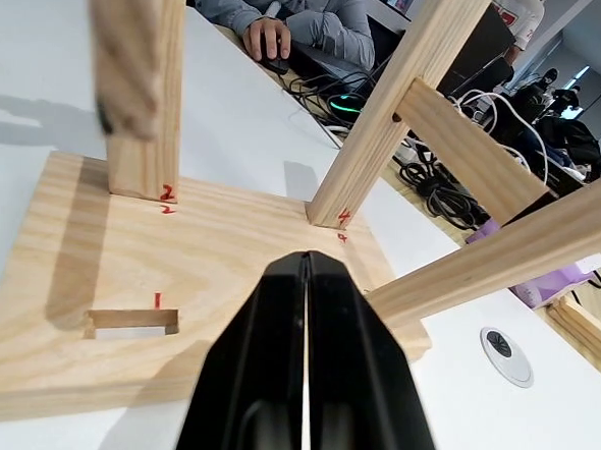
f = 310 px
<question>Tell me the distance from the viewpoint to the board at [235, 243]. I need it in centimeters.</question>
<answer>18.2 centimeters</answer>
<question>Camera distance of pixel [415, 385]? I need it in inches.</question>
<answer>2.3 inches</answer>
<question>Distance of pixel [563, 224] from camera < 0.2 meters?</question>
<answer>Yes</answer>
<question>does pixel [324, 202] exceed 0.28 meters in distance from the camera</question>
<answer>No</answer>
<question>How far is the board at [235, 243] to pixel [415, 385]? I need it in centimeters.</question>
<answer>14.0 centimeters</answer>
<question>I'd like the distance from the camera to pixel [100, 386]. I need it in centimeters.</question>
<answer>11.0 centimeters</answer>
